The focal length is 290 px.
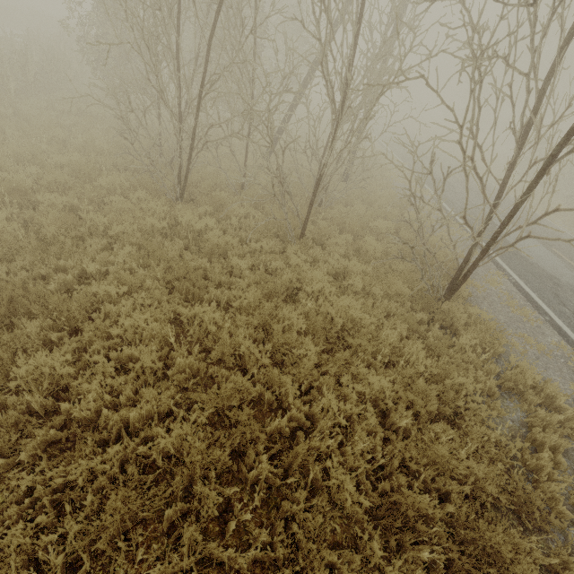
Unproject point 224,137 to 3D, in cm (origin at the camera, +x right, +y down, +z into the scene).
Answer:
(-136, -325, 625)

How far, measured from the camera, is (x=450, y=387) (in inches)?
199

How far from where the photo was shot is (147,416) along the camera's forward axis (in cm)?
369

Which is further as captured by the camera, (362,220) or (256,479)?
(362,220)

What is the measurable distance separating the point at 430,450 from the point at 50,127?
41.9 ft

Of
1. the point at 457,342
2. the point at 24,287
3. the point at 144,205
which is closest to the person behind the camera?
the point at 24,287

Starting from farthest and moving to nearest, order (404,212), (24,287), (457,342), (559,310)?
(404,212)
(559,310)
(457,342)
(24,287)

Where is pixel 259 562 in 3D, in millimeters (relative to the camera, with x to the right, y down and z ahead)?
(-287, 2896, 3014)

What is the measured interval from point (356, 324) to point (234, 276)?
2.87m

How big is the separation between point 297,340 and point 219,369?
4.79ft

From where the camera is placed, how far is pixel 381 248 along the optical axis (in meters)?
7.99

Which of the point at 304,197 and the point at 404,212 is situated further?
the point at 404,212

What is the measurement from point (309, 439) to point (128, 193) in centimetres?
768

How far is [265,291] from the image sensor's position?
575 cm

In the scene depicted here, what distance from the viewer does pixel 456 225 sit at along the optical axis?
11711mm

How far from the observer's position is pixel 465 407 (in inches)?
192

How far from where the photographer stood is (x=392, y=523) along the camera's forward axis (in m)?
3.21

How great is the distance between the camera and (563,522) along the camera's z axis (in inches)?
152

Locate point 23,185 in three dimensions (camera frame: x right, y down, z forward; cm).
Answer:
(-575, -222, 627)

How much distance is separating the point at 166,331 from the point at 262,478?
2599mm

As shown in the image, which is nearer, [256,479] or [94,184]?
[256,479]

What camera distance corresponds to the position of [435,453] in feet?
12.6
